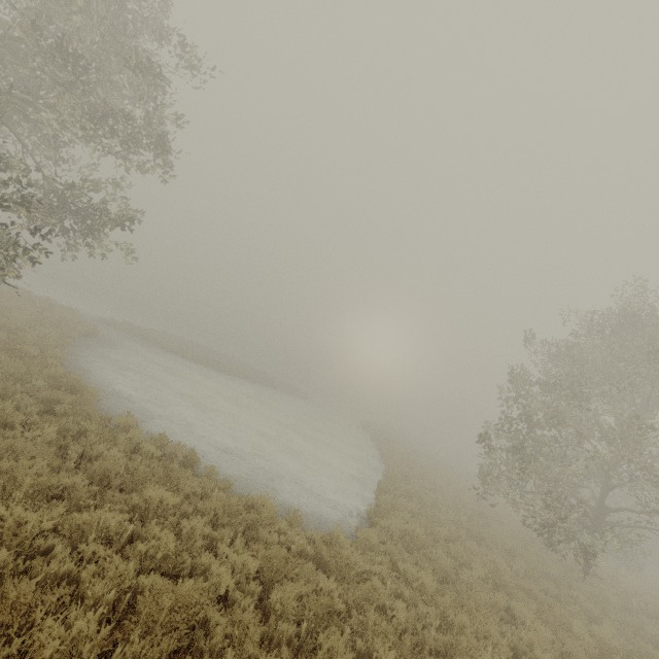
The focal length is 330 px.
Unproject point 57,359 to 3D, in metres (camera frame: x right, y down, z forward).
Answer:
(-10.14, 1.13, 12.27)

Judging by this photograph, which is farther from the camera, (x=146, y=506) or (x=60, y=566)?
(x=146, y=506)

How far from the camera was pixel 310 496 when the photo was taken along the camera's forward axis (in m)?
11.6

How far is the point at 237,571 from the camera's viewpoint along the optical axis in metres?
5.58

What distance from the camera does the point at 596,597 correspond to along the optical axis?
12102mm

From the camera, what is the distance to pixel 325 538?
8.31m

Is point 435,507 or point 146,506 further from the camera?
point 435,507

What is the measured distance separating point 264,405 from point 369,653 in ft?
76.3

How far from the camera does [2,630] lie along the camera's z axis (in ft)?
10.2

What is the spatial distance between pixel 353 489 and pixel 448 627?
828cm

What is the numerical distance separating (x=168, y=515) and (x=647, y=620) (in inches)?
738

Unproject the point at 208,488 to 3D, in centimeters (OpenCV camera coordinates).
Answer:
(-290, 381, 789)

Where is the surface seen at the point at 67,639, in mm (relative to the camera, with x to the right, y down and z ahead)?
(-2594, 3073, 3262)

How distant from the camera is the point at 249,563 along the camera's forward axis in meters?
5.30

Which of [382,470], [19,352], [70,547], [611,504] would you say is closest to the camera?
[70,547]

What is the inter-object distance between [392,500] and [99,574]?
11441 millimetres

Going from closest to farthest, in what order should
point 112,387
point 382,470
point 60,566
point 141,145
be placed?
point 60,566 → point 141,145 → point 112,387 → point 382,470

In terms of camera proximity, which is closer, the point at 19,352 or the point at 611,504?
the point at 19,352

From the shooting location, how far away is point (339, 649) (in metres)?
4.55

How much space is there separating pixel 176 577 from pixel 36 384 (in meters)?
7.62

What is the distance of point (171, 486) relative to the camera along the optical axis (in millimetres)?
7211

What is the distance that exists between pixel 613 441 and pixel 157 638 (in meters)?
16.2
